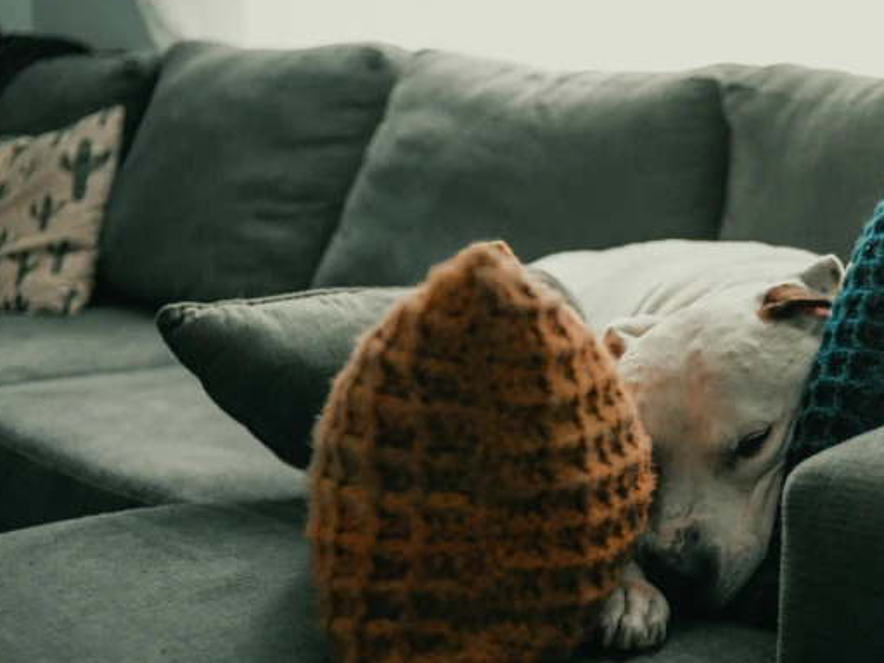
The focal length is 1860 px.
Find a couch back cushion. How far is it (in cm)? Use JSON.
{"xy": [530, 165], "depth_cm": 296.4}
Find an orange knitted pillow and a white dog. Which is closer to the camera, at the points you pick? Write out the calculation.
Orange knitted pillow: at (469, 495), depth ≈ 166.3 cm
White dog: at (703, 404), depth ≈ 201.4 cm
Comparison: 166.3 < 201.4
Closer to the camera: orange knitted pillow
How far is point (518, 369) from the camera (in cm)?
165.3
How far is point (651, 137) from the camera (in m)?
2.847
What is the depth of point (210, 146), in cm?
353.1
